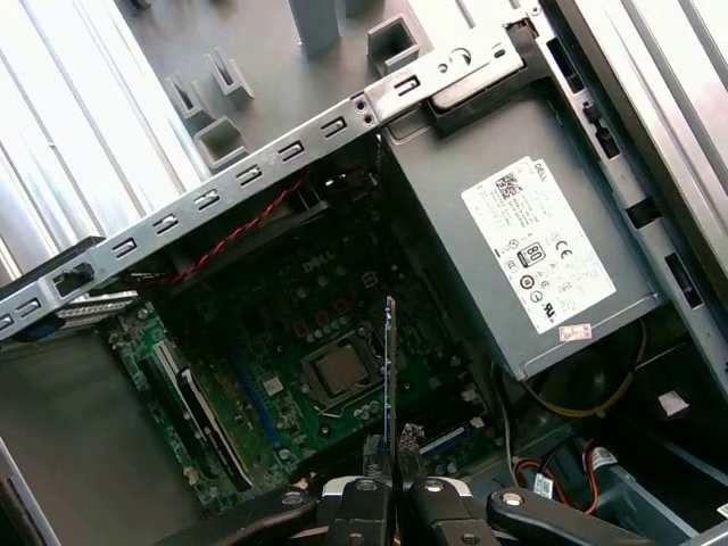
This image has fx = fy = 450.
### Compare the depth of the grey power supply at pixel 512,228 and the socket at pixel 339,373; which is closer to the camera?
the grey power supply

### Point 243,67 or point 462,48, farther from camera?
point 243,67

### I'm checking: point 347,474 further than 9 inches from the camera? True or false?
true

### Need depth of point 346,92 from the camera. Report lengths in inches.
14.3 inches

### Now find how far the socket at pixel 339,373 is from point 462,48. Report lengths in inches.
9.6 inches

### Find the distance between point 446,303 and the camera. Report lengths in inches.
14.1 inches

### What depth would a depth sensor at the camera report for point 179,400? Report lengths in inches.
14.2 inches

